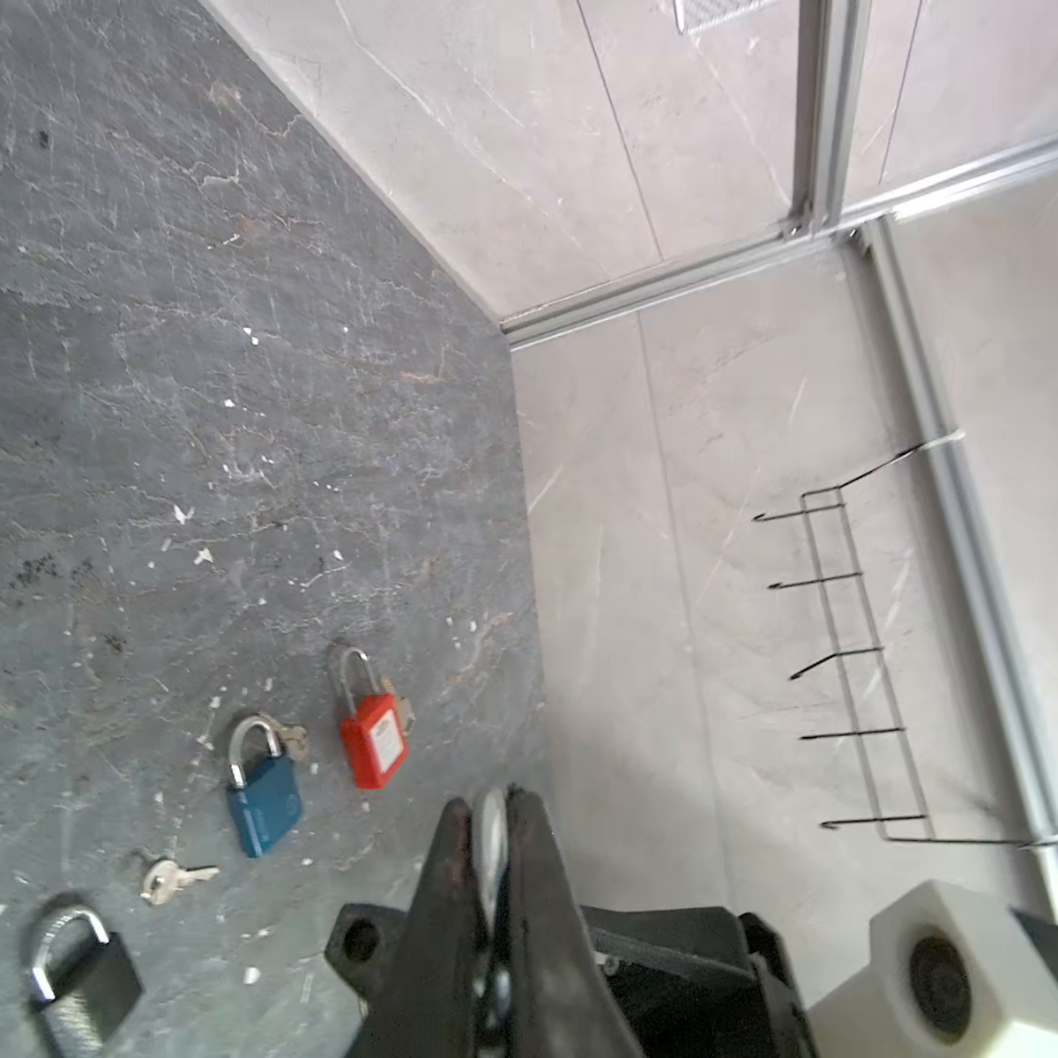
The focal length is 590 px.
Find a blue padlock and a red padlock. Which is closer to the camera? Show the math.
Blue padlock: pixel (264, 802), depth ≈ 31.5 cm
Red padlock: pixel (376, 747), depth ≈ 39.4 cm
Compare the depths: 31.5 < 39.4
Closer: blue padlock
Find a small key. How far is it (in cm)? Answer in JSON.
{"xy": [165, 879], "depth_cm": 27.2}
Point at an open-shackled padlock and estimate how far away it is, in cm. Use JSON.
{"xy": [94, 989], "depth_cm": 22.9}
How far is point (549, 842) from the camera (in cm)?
8.5
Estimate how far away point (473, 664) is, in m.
0.577
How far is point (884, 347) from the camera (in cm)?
69.2
